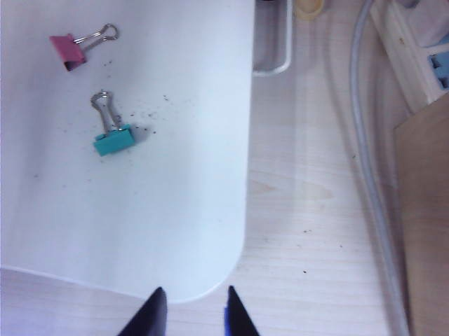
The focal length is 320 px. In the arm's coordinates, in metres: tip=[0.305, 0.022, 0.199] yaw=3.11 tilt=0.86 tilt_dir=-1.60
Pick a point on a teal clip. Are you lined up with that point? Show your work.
Teal clip: pixel (114, 141)
Going straight down, the gripper lands at: (215, 280)
Gap right in the picture ≈ -0.073 m
Gap up in the picture ≈ 0.089 m
Picture right, in the arm's axes = (cos(yaw), sin(yaw)) = (cos(3.11), sin(3.11)) = (-1.000, 0.032)
Picture up, in the arm's axes = (-sin(yaw), cos(yaw)) = (-0.032, -1.000)
Move = gap right × picture right + gap up × picture up = -0.073 × (-1.000, 0.032) + 0.089 × (-0.032, -1.000) = (0.070, -0.091) m
Target = tip + move = (0.305, 0.022) + (0.070, -0.091) = (0.375, -0.069) m
Length of the move = √(0.070² + (-0.091)²) = 0.115 m
Lined up (within 0.02 m)? 0.115 ≥ 0.02, so no
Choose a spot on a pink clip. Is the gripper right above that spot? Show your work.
Pink clip: pixel (67, 52)
Going straight down, the gripper lands at: (215, 280)
Gap right in the picture ≈ -0.115 m
Gap up in the picture ≈ 0.158 m
Picture right, in the arm's axes = (cos(yaw), sin(yaw)) = (cos(3.11), sin(3.11)) = (-1.000, 0.032)
Picture up, in the arm's axes = (-sin(yaw), cos(yaw)) = (-0.032, -1.000)
Move = gap right × picture right + gap up × picture up = -0.115 × (-1.000, 0.032) + 0.158 × (-0.032, -1.000) = (0.110, -0.162) m
Target = tip + move = (0.305, 0.022) + (0.110, -0.162) = (0.415, -0.140) m
Length of the move = √(0.110² + (-0.162)²) = 0.196 m
Lined up (within 0.02 m)? 0.196 ≥ 0.02, so no
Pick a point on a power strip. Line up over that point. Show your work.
Power strip: pixel (421, 56)
Going straight down, the gripper lands at: (215, 280)
Gap right in the picture ≈ 0.176 m
Gap up in the picture ≈ 0.192 m
Picture right, in the arm's axes = (cos(yaw), sin(yaw)) = (cos(3.11), sin(3.11)) = (-1.000, 0.032)
Picture up, in the arm's axes = (-sin(yaw), cos(yaw)) = (-0.032, -1.000)
Move = gap right × picture right + gap up × picture up = 0.176 × (-1.000, 0.032) + 0.192 × (-0.032, -1.000) = (-0.182, -0.186) m
Target = tip + move = (0.305, 0.022) + (-0.182, -0.186) = (0.123, -0.164) m
Length of the move = √((-0.182)² + (-0.186)²) = 0.260 m
Lined up before the move (within 0.02 m)? 0.260 ≥ 0.02, so no
